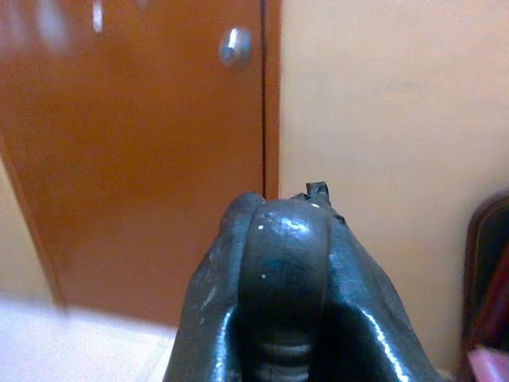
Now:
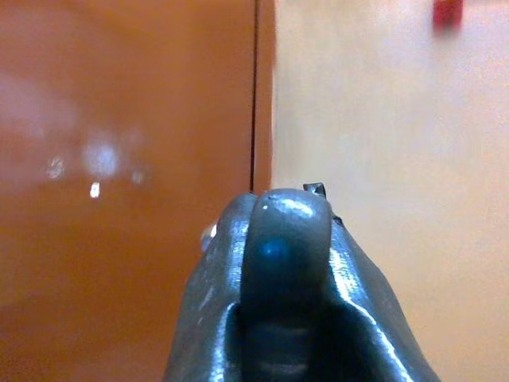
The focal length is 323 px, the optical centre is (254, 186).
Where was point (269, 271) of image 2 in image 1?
on the gripper
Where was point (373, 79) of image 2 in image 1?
out of view
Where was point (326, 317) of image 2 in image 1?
on the gripper
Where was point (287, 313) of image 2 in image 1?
on the gripper
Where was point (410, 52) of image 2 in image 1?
out of view
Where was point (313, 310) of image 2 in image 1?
on the gripper
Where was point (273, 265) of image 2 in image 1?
on the gripper
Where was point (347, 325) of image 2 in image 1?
on the gripper
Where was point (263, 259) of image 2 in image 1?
on the gripper
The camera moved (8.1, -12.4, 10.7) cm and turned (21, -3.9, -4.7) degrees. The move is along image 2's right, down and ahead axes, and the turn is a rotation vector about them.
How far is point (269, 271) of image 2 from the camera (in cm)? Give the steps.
In image 1: it moves with the camera, so can't triangulate
Estimated depth ≈ 5.7 cm
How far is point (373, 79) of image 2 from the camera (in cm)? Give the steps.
In image 1: out of view, so can't triangulate
Estimated depth ≈ 56.7 cm
